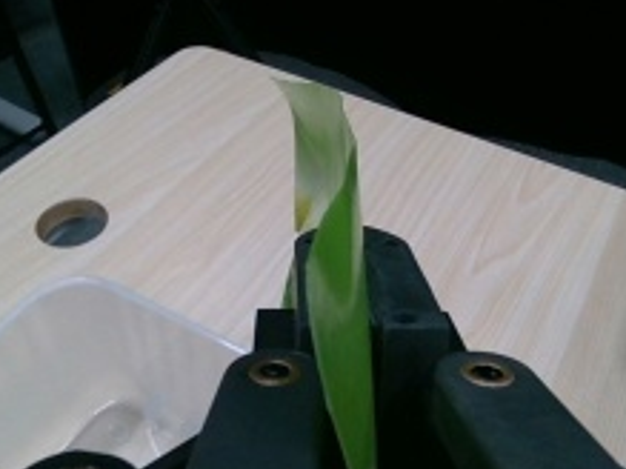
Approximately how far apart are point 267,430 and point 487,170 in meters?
0.455

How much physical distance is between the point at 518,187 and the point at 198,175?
0.244 metres

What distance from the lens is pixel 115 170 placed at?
47.8 centimetres

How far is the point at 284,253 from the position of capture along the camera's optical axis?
1.381ft

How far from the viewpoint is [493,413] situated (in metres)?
0.068

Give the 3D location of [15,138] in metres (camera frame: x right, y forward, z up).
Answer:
(-0.715, 1.494, 0.229)

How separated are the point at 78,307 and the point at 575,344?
286 mm

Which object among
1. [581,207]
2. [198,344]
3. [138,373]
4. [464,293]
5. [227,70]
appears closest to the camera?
[198,344]

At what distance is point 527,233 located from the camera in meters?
0.444

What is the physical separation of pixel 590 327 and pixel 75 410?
12.10 inches

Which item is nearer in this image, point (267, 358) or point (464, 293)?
point (267, 358)

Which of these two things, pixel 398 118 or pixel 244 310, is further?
pixel 398 118

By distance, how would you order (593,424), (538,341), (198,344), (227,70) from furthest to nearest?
1. (227,70)
2. (538,341)
3. (593,424)
4. (198,344)

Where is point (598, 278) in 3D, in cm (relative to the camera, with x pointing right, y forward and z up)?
(19.1, 41.5, -3.0)

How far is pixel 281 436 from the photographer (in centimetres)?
6.4

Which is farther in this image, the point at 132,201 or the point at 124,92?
the point at 124,92

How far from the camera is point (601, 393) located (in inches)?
13.85

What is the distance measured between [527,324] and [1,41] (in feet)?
3.461

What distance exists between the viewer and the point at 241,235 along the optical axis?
43.2 centimetres

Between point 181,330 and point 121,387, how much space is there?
8.8 cm

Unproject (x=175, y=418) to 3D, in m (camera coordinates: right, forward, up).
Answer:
(-0.072, 0.320, -0.097)

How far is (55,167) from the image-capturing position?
480 mm

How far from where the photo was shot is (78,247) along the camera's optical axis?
1.378ft
